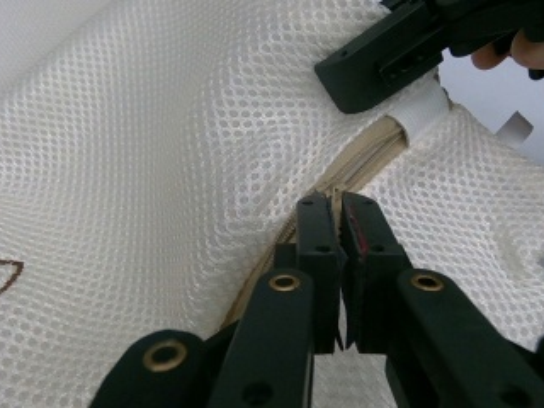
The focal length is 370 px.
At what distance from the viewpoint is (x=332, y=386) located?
10.1cm

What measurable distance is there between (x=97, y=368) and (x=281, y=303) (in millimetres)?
115

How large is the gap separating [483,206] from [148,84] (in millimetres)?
177

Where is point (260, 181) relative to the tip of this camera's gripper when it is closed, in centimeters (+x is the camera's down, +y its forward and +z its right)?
(-1.5, 2.4, -2.2)

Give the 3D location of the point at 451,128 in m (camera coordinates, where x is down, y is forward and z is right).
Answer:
(-0.035, 0.164, 0.083)

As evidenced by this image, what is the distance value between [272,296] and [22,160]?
0.639 ft

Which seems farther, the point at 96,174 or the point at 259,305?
the point at 96,174

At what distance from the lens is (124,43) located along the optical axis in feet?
0.680

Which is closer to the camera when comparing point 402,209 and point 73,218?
point 402,209

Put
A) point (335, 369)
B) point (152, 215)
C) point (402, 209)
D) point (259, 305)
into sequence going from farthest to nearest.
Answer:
point (152, 215) > point (402, 209) > point (335, 369) > point (259, 305)

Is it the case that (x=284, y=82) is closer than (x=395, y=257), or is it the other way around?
(x=395, y=257)

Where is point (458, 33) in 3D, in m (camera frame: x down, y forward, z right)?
(-0.066, 0.136, 0.072)

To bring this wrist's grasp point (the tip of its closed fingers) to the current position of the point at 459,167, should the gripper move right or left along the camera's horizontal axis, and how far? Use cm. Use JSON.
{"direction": "right", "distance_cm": 6.6}

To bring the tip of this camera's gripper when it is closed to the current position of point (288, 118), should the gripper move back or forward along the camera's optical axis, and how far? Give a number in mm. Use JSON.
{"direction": "forward", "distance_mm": 40}

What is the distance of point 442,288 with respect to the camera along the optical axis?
0.066 m

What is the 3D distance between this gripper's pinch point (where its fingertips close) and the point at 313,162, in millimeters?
36

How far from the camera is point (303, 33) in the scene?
0.486 ft

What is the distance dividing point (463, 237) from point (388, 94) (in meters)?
0.065

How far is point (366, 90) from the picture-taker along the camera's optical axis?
5.69 inches

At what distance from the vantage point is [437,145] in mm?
160

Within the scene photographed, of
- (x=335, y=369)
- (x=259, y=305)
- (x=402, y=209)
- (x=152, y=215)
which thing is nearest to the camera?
(x=259, y=305)

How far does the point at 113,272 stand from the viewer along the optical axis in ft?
0.584

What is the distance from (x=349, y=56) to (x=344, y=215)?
7.2 centimetres

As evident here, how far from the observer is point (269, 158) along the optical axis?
0.468 feet

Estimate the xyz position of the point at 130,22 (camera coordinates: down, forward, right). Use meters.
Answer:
(-0.099, 0.206, -0.077)

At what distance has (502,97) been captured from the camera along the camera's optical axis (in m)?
0.322

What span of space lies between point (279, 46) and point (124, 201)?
4.34 inches
